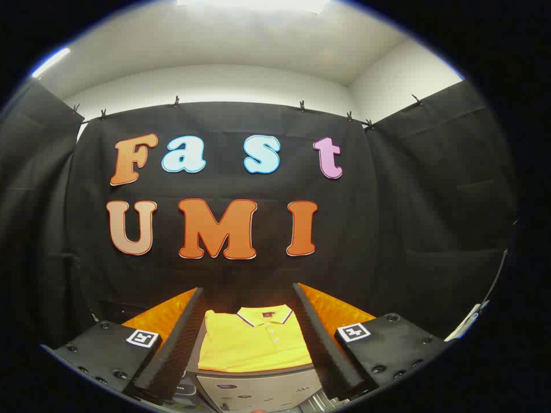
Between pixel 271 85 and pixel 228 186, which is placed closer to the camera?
pixel 228 186

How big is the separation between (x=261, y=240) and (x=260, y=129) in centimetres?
69.7

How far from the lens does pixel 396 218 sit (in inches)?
39.55

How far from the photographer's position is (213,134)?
89.2 centimetres

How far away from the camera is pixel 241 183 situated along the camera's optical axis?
886mm

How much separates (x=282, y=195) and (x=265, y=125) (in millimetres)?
486

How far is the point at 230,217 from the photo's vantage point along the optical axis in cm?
84.1

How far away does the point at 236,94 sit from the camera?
3.469ft

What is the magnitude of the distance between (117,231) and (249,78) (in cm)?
155.9

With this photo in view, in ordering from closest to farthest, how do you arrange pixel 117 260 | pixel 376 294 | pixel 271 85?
pixel 117 260 → pixel 376 294 → pixel 271 85

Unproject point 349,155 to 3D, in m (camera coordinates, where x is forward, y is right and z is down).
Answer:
(1.109, 0.497, -0.382)

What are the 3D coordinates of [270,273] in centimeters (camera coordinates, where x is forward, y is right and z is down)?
(87.2, -1.8, 38.7)

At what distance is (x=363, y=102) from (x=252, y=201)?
1.674 metres

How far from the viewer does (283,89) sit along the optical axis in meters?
1.190

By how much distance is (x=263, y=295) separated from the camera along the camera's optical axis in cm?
85.5

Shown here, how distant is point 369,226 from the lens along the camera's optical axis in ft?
3.430

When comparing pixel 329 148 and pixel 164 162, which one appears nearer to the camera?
pixel 164 162

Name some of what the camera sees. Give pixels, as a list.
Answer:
- washer [264,387]
- shirt [253,343]
